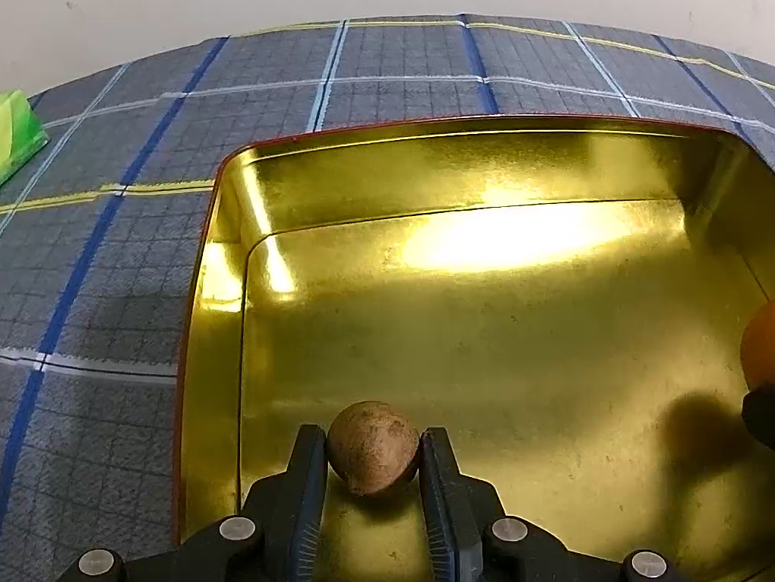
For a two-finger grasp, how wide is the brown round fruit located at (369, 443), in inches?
0.9 in
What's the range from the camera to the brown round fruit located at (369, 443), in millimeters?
110 mm
